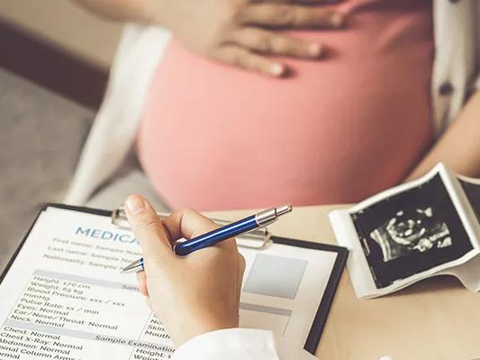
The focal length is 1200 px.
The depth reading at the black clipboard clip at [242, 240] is 92.3 centimetres.
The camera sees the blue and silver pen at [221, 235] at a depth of 83.8 centimetres.
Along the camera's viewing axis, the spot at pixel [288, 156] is 110.8 centimetres out.
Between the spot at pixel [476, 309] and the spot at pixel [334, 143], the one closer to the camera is the spot at pixel [476, 309].
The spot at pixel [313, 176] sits 111.7 centimetres from the camera.
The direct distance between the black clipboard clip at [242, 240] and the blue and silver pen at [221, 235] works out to 8.7 centimetres.
